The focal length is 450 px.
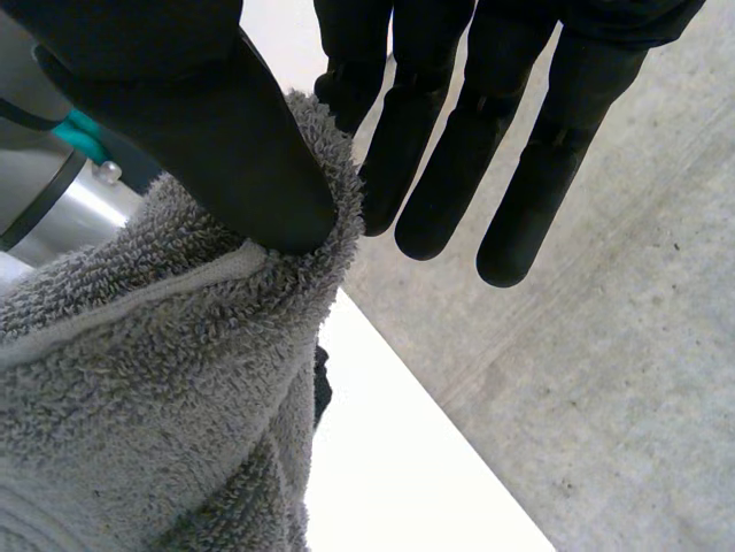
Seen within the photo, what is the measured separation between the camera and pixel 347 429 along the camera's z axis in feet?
1.75

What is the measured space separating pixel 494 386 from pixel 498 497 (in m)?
0.16

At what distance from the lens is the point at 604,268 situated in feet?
2.20

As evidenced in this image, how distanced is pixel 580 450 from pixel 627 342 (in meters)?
0.17

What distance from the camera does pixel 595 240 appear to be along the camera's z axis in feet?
2.24

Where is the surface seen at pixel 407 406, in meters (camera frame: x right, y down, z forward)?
(0.067, 0.205, 0.693)

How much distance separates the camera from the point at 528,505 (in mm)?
677

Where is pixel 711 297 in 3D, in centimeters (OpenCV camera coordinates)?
(46.2, 3.3, 59.5)

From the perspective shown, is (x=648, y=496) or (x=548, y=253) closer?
(x=648, y=496)

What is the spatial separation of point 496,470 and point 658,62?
670 millimetres

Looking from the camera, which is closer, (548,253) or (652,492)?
(652,492)

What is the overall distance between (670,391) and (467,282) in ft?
1.07

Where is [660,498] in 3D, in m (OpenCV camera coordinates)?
(0.393, 0.299, 0.592)

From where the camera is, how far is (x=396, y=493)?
19.56 inches

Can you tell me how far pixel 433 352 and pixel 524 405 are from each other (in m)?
0.17

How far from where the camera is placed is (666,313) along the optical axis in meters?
0.62

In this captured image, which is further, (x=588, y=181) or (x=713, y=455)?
(x=588, y=181)

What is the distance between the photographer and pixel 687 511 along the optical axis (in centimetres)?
57.6

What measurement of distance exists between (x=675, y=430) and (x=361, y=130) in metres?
0.75

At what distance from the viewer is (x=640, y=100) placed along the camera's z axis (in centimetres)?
67.7

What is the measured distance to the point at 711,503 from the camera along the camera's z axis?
565 millimetres
